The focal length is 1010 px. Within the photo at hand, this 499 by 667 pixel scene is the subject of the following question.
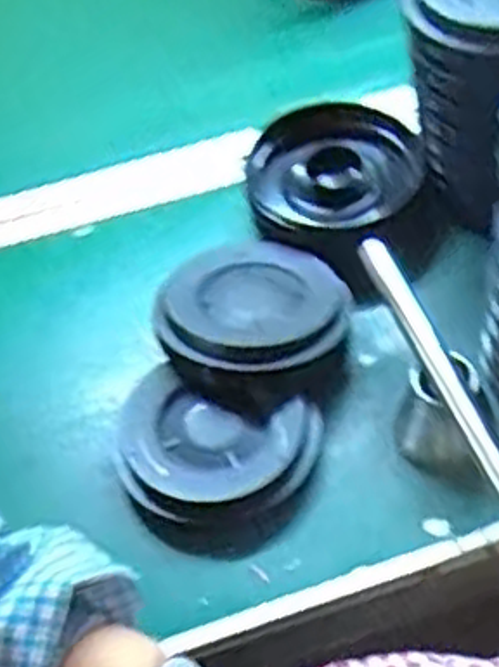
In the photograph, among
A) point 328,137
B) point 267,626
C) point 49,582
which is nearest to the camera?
point 49,582

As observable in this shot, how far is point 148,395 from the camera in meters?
0.633

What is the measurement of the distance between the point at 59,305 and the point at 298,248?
0.168 meters

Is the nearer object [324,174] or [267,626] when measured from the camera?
[267,626]

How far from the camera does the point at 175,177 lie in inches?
30.29

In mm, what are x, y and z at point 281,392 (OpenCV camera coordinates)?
(20, 36, 611)

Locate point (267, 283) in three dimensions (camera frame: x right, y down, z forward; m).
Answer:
(0.013, -0.032, 0.663)

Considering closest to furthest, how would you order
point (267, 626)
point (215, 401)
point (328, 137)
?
point (267, 626) → point (215, 401) → point (328, 137)

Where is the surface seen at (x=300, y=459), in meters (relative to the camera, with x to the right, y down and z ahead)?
(0.030, 0.075, 0.591)

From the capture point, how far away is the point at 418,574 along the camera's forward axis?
1.855 feet

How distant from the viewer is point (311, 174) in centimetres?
71.9

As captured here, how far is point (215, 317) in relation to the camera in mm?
640

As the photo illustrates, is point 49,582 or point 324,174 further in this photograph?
point 324,174

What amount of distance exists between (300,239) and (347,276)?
4.0 cm

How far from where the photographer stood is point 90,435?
0.640m

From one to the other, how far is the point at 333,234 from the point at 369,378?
103 millimetres

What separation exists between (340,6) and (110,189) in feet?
0.946

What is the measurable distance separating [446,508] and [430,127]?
11.15 inches

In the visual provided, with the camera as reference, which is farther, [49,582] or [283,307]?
[283,307]

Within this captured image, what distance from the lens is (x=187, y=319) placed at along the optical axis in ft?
2.092

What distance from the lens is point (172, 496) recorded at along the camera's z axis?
0.582 metres

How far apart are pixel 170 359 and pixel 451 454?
18.4 cm

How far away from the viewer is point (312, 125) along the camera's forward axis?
72.0cm
